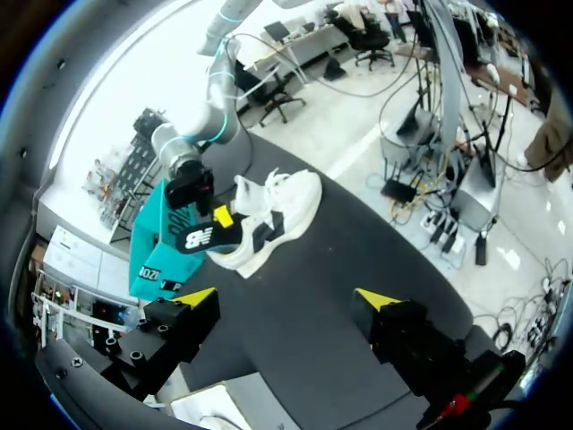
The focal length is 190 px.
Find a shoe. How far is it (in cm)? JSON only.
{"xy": [279, 210], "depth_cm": 37.3}
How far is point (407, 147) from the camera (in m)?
0.80
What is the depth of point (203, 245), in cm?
32.8
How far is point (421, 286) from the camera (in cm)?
24.2
